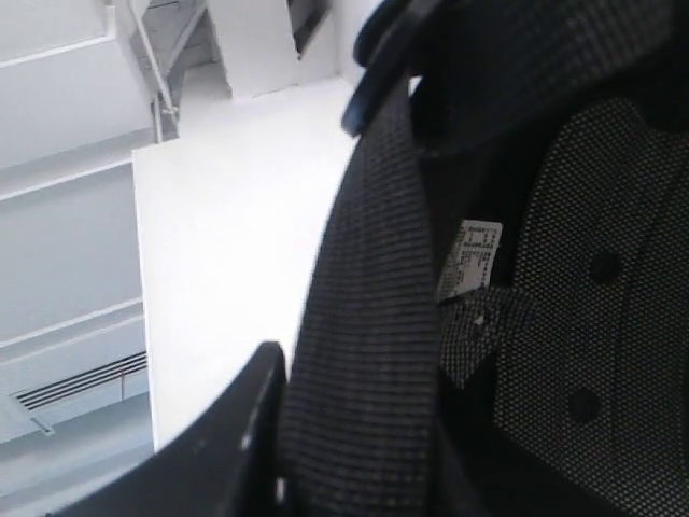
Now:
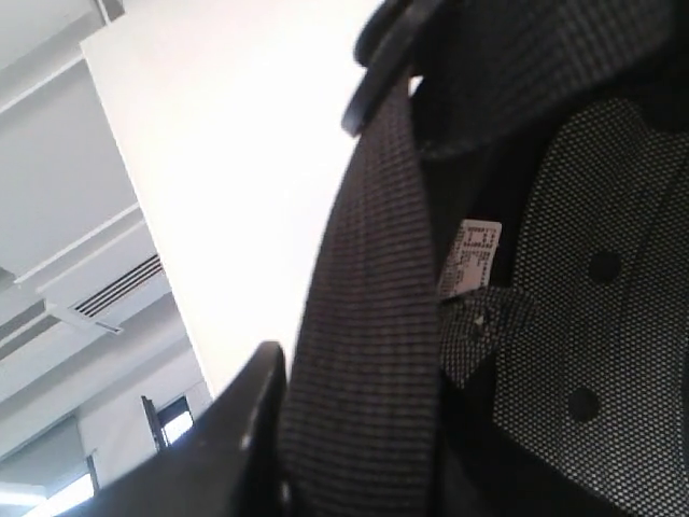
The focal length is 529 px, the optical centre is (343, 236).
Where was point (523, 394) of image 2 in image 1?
moved
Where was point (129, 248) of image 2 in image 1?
[97, 347]
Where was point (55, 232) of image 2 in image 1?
[32, 313]
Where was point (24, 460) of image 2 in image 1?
out of view
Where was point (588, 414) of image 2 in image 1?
moved
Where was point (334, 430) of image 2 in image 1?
moved
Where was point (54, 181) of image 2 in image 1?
[53, 265]
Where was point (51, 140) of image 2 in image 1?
[66, 227]
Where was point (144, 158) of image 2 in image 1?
[158, 269]
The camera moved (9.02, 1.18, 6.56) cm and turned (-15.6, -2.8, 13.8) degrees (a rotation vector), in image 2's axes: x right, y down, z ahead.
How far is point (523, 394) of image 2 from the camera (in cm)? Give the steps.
Match in image 1: it moved, so can't triangulate
Depth by eye: about 18.5 cm
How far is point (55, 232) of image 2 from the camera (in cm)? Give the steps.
Match in image 1: (32, 313)
Lens distortion: small
Without the rotation = (32, 313) rotated by (15.6, 2.8, -13.8) degrees = (80, 235)
Parallax in x = 80 - 55 = 25 px
Pixels from centre = 80 - 343 = -263 px
Depth = (focal length * move right - pixels from centre * move ahead) / parallax = (529 * 9.02 - (-263) * 6.56) / 25 = (4771.58 - (-1725.28)) / 25 = 6496.86 / 25 = 259.9 cm
